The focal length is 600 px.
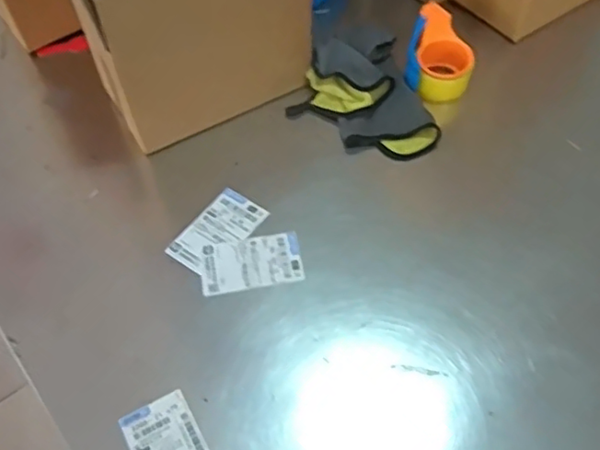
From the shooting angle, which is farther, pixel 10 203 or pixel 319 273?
pixel 10 203

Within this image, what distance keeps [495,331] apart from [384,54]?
0.461 meters

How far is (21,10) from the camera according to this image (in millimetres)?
971

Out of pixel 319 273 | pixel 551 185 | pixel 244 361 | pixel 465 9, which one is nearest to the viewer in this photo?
pixel 244 361

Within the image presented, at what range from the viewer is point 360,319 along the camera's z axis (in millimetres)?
733

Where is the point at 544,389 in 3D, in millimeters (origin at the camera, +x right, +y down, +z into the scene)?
(271, 184, 668)

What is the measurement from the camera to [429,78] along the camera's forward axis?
91.0cm

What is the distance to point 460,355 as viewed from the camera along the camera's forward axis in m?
0.701

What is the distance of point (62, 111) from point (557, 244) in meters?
0.752

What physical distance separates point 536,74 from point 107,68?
0.649m

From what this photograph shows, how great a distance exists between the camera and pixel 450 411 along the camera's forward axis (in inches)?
26.05

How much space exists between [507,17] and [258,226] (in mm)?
525

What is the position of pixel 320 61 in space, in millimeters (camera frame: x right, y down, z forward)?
(30, -242, 918)

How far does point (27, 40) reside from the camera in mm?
1008

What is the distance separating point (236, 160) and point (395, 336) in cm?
34.0

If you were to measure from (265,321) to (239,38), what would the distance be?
1.245 feet

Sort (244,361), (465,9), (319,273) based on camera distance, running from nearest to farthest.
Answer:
1. (244,361)
2. (319,273)
3. (465,9)

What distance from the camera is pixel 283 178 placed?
860 mm

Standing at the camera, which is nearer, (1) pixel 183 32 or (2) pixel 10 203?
(1) pixel 183 32

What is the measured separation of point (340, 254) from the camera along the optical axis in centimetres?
79.2

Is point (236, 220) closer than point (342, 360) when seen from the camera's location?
No

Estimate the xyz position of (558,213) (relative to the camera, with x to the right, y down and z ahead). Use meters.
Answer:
(0.342, -0.013, 0.815)

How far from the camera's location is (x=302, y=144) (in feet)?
2.913
